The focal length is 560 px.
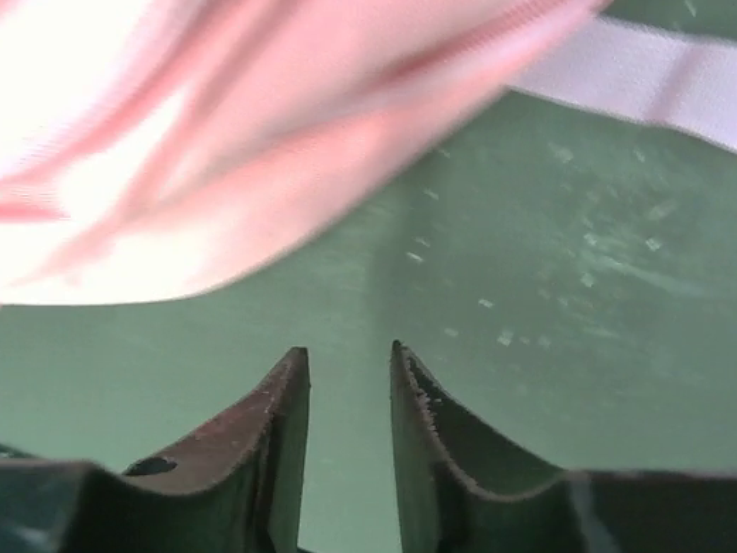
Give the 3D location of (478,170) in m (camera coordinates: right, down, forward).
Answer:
(0.036, -0.034, 0.179)

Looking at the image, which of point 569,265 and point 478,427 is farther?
point 569,265

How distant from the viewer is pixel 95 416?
0.235 metres

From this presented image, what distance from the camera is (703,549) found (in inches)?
1.25

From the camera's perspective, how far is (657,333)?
0.181 meters

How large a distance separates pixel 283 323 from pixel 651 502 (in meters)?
0.180

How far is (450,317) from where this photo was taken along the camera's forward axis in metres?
0.193

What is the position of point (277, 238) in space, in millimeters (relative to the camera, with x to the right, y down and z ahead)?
(-30, -13, 185)

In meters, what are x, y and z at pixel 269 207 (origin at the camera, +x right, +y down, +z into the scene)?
(-0.031, -0.022, 0.176)

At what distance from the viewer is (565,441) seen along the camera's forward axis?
19.6 cm

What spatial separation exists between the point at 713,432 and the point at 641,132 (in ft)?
0.338

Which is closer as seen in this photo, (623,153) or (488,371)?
(623,153)

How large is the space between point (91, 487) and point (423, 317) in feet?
0.543

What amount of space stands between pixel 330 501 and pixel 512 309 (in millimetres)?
108

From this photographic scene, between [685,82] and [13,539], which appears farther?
[685,82]

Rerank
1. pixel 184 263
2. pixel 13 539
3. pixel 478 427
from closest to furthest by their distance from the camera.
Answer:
pixel 13 539 < pixel 478 427 < pixel 184 263

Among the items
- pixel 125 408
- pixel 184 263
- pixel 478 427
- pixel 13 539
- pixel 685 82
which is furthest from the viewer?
pixel 125 408

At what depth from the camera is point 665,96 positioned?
0.163 meters

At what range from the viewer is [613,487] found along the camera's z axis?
34 mm

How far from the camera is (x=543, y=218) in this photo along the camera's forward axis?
0.179 meters

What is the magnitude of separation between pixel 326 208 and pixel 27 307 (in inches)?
5.55

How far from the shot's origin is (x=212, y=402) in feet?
0.726

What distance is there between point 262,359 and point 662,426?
14.4 cm
